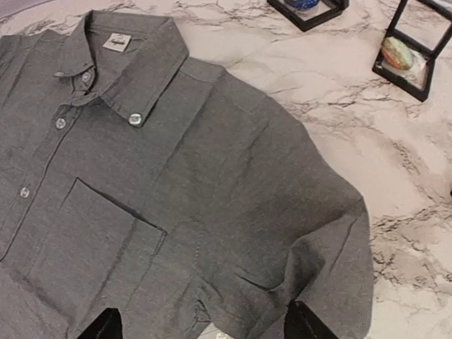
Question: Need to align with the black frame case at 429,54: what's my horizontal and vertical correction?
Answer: right by 0.270 m; up by 0.115 m

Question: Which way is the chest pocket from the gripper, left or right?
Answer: left

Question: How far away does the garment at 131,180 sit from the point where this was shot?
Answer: roughly 0.256 m

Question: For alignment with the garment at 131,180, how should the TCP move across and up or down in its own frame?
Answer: left by 0.060 m; down by 0.026 m

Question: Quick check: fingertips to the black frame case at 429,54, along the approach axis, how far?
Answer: roughly 0.210 m

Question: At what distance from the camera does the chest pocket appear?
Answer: roughly 0.243 m

